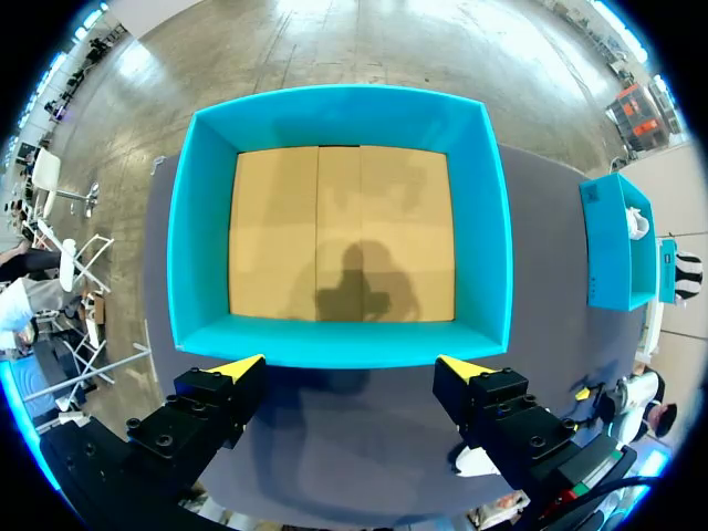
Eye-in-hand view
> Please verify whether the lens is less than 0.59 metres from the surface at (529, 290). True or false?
True
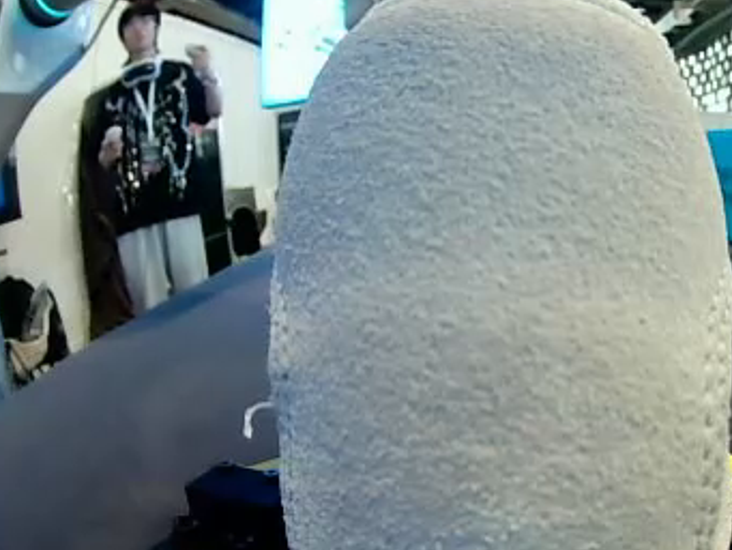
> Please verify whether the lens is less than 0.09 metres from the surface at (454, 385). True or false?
True
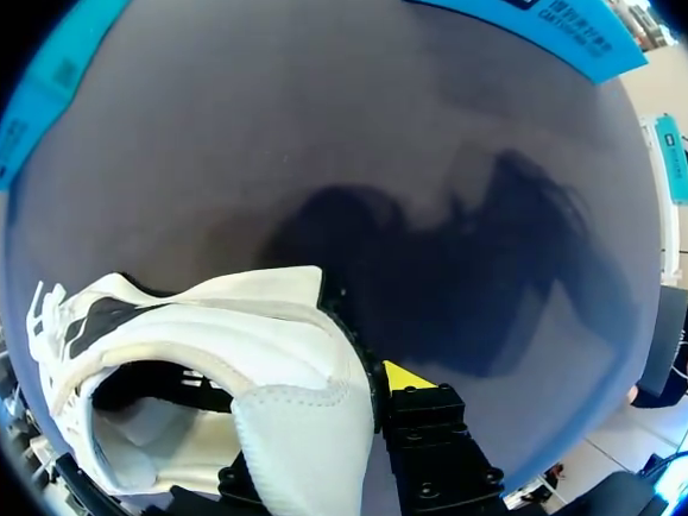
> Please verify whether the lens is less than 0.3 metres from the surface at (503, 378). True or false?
True
